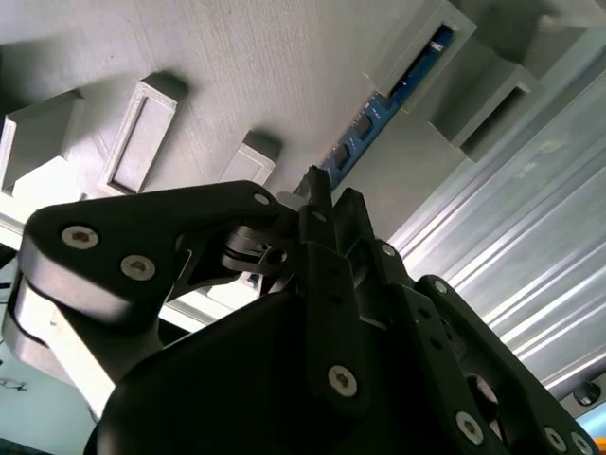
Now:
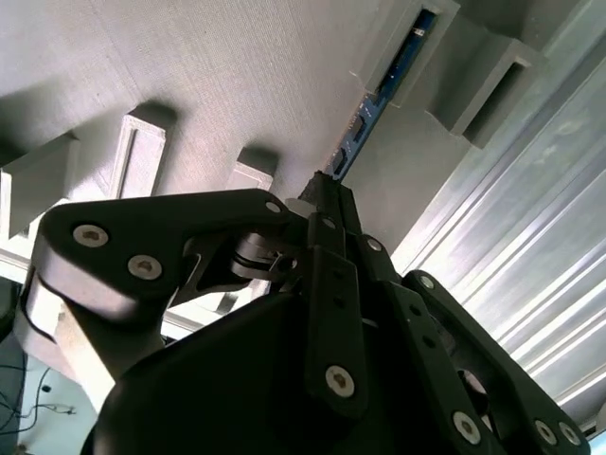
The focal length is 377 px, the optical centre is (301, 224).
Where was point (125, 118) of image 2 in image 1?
[138, 84]
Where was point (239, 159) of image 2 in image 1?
[244, 141]
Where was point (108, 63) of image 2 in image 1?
[127, 28]
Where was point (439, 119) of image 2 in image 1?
[440, 131]
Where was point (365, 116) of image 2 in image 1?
[373, 117]
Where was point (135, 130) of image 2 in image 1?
[146, 97]
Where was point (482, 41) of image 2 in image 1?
[488, 62]
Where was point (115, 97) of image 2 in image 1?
[130, 62]
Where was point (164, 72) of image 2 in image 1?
[182, 45]
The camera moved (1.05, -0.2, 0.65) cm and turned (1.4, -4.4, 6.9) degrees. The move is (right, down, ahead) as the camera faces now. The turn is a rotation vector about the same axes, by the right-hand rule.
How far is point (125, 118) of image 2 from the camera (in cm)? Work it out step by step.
In image 1: (138, 84)
Lens distortion: small
Corrected for the turn = (138, 84) rotated by (-1.4, 4.4, -6.9) degrees = (158, 117)
Disparity in x = 158 - 125 = 33 px
Pixels from centre = 158 - 301 = -143 px
Depth = (focal length * move right - pixels from centre * move ahead) / disparity = (377 * 1.05 - (-143) * 0.65) / 33 = (395.85 - (-92.95)) / 33 = 488.8 / 33 = 14.8 cm
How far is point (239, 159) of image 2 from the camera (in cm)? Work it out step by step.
In image 1: (244, 141)
Lens distortion: small
Corrected for the turn = (244, 141) rotated by (-1.4, 4.4, -6.9) degrees = (265, 157)
Disparity in x = 265 - 239 = 26 px
Pixels from centre = 265 - 301 = -36 px
Depth = (focal length * move right - pixels from centre * move ahead) / disparity = (377 * 1.05 - (-36) * 0.65) / 26 = (395.85 - (-23.4)) / 26 = 419.25 / 26 = 16.1 cm
